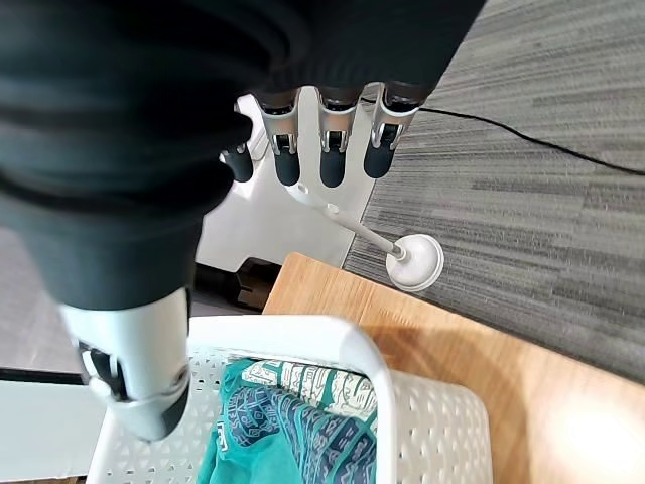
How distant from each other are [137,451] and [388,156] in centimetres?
29.7

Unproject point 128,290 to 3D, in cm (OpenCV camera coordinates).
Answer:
(-3.5, 0.7, 6.2)

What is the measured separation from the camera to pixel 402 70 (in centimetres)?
7.9

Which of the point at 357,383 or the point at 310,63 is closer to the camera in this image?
the point at 310,63

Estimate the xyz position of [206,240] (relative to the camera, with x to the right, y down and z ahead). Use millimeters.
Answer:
(-183, -28, 579)

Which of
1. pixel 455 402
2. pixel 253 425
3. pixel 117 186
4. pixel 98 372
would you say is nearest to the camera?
pixel 117 186

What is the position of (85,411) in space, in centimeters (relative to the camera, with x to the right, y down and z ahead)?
(-20.6, 14.5, 29.6)

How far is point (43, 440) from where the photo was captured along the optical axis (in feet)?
0.92

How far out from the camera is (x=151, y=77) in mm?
45

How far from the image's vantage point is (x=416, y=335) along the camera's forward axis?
0.880 ft

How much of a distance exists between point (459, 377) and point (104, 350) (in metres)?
0.24

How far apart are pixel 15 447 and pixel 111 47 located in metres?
0.37

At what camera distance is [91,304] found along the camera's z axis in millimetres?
61

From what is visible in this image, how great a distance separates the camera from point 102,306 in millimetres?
62

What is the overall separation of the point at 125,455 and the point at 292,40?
31.6 centimetres

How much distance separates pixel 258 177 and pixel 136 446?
471 millimetres

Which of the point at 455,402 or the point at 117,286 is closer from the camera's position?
the point at 117,286

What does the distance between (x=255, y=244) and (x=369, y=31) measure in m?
0.60

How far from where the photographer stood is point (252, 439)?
0.847ft

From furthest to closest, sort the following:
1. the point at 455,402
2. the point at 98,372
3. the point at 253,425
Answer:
1. the point at 253,425
2. the point at 455,402
3. the point at 98,372

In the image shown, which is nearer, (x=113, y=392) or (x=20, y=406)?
(x=113, y=392)

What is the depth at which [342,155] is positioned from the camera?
0.17 m

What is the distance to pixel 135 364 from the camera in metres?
0.07
